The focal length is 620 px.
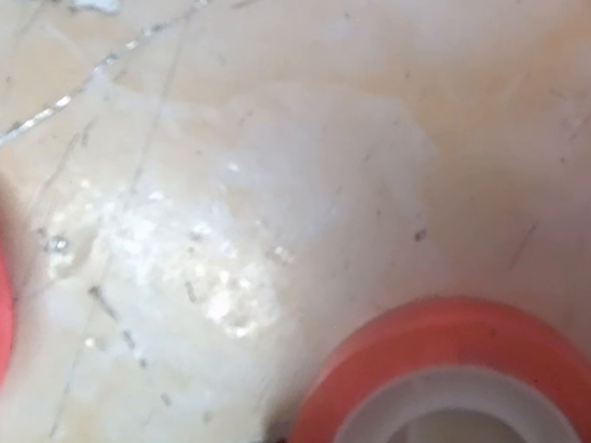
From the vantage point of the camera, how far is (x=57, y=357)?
0.110 meters

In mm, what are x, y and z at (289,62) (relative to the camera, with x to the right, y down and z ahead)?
(0, -21, 89)

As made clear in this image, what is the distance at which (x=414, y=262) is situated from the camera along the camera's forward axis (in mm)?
93

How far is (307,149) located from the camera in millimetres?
92

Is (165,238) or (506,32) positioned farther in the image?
(165,238)

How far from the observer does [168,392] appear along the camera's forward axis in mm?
108

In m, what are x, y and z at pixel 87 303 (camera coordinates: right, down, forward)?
(-0.030, 0.011, 0.107)

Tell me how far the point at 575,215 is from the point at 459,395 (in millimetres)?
30

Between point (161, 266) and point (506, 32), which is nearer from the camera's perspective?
point (506, 32)

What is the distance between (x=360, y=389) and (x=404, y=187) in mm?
28

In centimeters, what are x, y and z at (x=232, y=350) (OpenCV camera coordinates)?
(-0.8, 1.8, 10.4)

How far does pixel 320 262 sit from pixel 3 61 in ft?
0.171

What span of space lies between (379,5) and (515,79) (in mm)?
21

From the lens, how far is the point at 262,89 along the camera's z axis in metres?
0.091

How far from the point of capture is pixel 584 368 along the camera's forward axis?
0.086m

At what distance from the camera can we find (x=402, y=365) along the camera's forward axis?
9.1 cm

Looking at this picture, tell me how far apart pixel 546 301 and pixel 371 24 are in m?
0.046

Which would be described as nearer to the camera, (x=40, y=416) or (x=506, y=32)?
(x=506, y=32)

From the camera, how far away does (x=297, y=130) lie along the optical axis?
0.300 feet

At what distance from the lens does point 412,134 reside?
8.7 cm

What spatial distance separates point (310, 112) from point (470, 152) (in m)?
0.024
